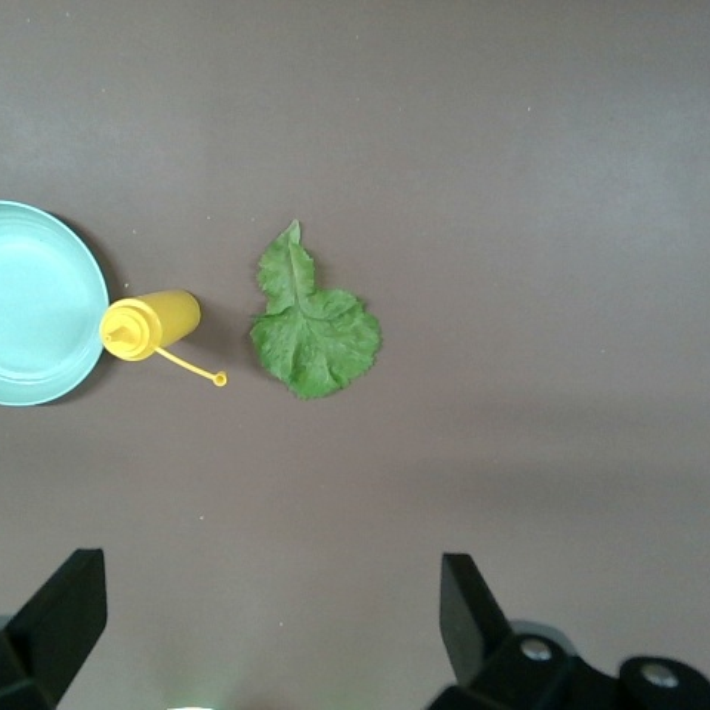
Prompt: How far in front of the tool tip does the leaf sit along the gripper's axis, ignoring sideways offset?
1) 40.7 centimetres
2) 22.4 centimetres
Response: 1) 40.7 centimetres

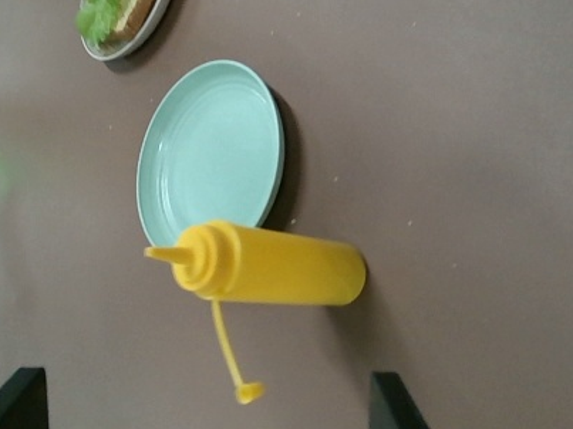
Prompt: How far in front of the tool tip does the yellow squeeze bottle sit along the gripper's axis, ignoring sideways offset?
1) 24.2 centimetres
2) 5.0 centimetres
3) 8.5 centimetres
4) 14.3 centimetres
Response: 4) 14.3 centimetres

